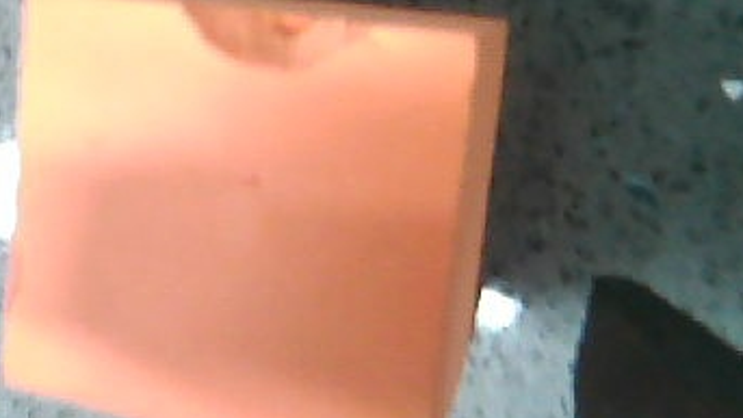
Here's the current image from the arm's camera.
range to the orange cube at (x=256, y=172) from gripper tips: 0.022 meters
